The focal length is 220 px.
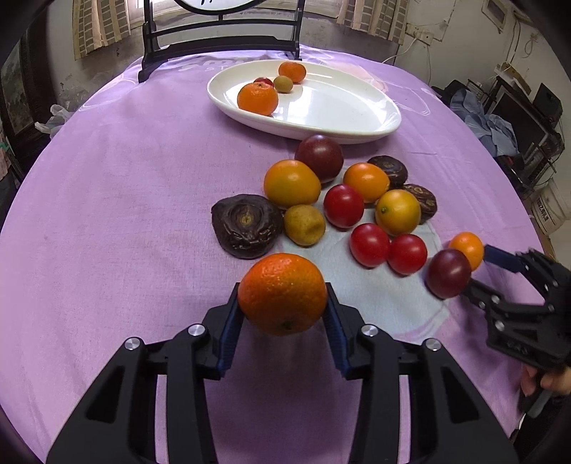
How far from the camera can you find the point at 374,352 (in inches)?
2.56

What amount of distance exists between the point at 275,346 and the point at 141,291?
0.09 m

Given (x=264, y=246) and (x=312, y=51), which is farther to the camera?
(x=312, y=51)

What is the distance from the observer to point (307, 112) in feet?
0.79

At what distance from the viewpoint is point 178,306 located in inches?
4.78

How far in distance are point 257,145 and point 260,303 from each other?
0.16 metres

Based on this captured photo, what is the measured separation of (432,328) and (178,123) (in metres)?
0.32

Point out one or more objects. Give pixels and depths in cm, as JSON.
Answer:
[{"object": "white oval ceramic plate", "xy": [357, 118], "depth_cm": 24.9}]

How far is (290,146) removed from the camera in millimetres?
206

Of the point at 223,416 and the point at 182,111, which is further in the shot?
the point at 182,111

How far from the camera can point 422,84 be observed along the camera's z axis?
44.0 centimetres

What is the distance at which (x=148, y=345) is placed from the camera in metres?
0.07

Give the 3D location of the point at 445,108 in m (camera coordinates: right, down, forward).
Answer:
(0.420, -0.325, 0.375)

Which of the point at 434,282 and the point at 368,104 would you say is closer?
the point at 434,282

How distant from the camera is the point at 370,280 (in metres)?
0.14

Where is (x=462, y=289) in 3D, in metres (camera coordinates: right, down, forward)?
(0.136, 0.041, 0.120)

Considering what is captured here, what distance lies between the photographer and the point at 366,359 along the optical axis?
0.214 ft

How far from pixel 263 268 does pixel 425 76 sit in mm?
1490
